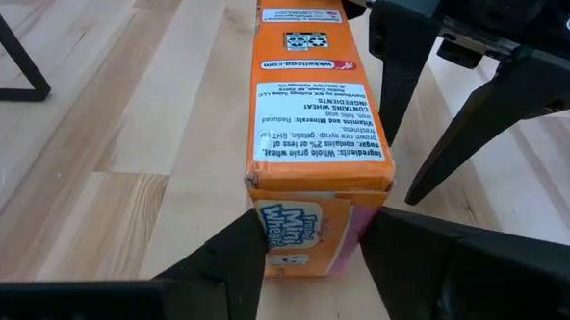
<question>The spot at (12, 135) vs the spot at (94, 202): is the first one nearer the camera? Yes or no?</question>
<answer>no</answer>
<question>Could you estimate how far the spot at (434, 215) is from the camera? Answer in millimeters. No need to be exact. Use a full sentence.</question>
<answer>Along the camera's viewing axis, the spot at (434, 215) is 162 mm out.</answer>
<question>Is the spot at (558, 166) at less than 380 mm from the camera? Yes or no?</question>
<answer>yes</answer>
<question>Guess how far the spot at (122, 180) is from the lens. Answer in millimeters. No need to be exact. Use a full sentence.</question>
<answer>The distance from the camera to the spot at (122, 180) is 171 mm.</answer>
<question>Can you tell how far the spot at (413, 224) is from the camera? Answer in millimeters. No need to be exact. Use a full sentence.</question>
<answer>Seen from the camera, the spot at (413, 224) lies at a depth of 76 mm.</answer>
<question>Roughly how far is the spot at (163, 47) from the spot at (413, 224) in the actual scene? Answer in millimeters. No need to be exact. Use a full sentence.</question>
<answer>The actual distance between the spot at (163, 47) and the spot at (413, 224) is close to 253 mm.</answer>
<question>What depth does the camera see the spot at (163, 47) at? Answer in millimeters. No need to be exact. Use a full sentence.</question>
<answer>From where the picture was taken, the spot at (163, 47) is about 260 mm away.</answer>
